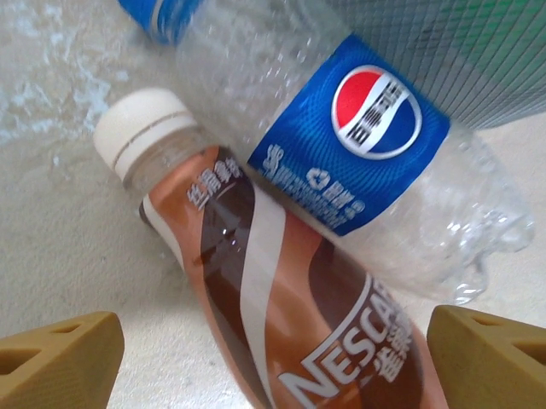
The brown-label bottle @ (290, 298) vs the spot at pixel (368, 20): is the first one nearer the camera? yep
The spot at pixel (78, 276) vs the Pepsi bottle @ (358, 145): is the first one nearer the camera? nope
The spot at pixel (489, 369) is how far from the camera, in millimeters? roughly 67 mm
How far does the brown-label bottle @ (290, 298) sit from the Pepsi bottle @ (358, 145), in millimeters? roughly 46 mm
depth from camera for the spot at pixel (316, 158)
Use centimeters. roughly 9.5 cm
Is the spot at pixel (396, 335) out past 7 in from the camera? nope
